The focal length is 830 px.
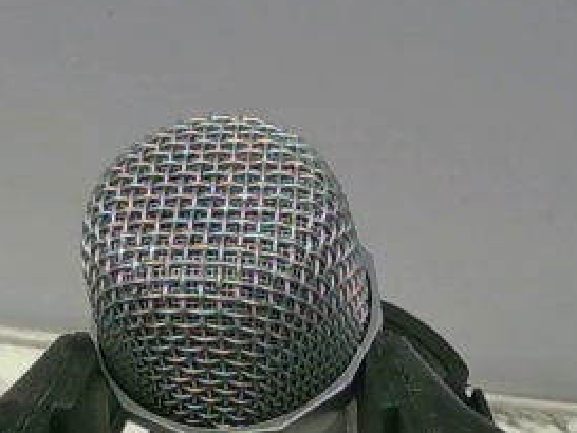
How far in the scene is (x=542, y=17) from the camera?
309mm

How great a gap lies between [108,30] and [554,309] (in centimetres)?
27.8

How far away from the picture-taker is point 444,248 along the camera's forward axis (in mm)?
427

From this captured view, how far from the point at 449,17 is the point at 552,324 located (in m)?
0.223

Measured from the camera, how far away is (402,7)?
31.5 cm

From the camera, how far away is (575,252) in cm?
41.5

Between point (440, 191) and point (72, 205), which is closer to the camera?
point (440, 191)

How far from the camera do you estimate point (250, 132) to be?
5.22 inches

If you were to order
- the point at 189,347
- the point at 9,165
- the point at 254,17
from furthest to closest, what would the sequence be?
the point at 9,165 > the point at 254,17 > the point at 189,347

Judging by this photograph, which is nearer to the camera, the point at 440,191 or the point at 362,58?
the point at 362,58

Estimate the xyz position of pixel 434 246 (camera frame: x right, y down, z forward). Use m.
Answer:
(0.075, 0.015, 0.427)

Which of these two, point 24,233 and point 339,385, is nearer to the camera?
point 339,385

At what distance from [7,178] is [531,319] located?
11.70 inches

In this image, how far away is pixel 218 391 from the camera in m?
0.124

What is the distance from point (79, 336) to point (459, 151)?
0.261 meters

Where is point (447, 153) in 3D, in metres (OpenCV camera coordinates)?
(0.070, -0.028, 0.372)

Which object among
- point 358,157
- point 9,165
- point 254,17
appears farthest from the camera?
point 9,165

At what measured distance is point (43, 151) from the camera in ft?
1.356

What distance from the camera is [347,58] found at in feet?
1.110

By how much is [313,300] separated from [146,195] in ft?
0.097

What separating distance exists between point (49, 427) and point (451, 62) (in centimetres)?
26.5

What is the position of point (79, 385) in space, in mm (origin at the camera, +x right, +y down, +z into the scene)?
(-29, 24, 114)

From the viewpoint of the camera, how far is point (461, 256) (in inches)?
16.92
